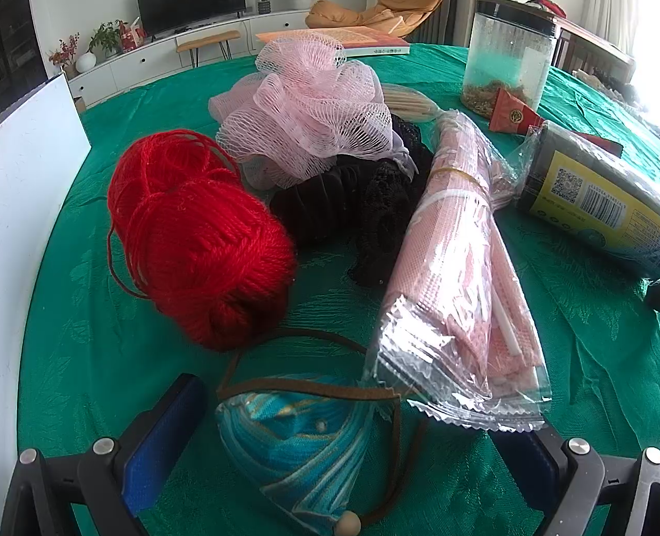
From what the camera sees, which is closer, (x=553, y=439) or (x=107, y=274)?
(x=553, y=439)

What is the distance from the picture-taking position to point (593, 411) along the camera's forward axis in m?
0.091

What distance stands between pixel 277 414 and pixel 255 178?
112 millimetres

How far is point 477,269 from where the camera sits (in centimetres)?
8.4

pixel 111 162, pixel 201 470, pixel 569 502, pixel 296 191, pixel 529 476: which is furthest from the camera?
pixel 111 162

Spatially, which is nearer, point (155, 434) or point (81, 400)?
point (155, 434)

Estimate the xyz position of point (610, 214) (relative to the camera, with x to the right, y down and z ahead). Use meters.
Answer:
(0.150, -0.032, 0.120)

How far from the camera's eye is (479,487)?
81 millimetres

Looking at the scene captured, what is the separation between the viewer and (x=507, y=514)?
0.239 feet

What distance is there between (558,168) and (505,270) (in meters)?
0.092

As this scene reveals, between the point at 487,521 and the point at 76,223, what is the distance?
0.941ft

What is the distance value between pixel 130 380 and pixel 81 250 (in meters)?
0.109

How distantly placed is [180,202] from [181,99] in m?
0.303

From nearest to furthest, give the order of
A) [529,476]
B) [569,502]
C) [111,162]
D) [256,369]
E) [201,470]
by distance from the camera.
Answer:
[569,502], [529,476], [201,470], [256,369], [111,162]

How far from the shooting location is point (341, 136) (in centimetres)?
13.2

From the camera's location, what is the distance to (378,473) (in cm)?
8.8

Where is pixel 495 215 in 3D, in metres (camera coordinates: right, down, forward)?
(0.095, -0.031, 0.165)

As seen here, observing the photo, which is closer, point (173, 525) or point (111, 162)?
point (173, 525)

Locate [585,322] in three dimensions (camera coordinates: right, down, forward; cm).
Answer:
(12.6, 2.5, 11.8)

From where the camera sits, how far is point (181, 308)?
0.304ft

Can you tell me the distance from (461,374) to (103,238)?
20.4 centimetres

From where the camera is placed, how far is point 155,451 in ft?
0.230

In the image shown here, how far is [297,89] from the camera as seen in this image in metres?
0.135
